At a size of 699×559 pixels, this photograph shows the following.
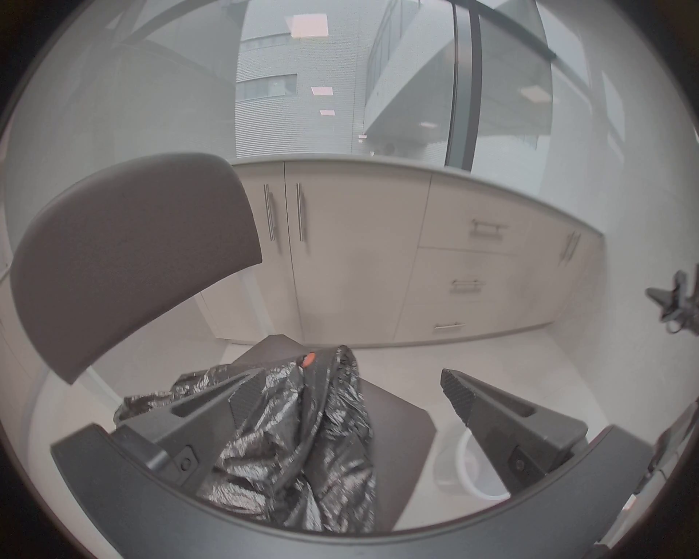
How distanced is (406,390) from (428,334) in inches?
10.31

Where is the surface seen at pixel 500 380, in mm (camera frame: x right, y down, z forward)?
(741, 495, 697)

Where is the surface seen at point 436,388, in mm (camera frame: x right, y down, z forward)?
(379, 478, 704)

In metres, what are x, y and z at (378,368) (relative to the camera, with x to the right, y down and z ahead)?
(0.132, 0.402, 0.800)

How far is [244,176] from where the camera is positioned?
16.06 inches

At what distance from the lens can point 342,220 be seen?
1.615ft

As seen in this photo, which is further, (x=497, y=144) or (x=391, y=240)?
(x=497, y=144)

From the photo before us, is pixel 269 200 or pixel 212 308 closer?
pixel 269 200

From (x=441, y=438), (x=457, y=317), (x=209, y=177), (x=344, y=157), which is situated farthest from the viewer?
(x=457, y=317)

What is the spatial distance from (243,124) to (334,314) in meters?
1.06

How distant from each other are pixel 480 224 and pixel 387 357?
2.246 ft

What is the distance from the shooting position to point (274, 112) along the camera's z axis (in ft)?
2.37

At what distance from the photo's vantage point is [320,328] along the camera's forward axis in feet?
2.34

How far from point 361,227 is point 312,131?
71.3cm

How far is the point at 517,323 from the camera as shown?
31.62 inches

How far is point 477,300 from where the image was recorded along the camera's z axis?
2.236 feet

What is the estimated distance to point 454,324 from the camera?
2.473 feet

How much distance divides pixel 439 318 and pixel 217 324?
3.041 feet

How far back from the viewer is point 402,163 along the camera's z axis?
40.9 centimetres

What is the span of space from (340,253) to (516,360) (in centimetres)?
112.0

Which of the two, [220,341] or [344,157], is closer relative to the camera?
[344,157]

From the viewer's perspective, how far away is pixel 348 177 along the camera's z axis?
433mm

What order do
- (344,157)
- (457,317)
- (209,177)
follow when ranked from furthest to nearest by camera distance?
(457,317) > (344,157) > (209,177)
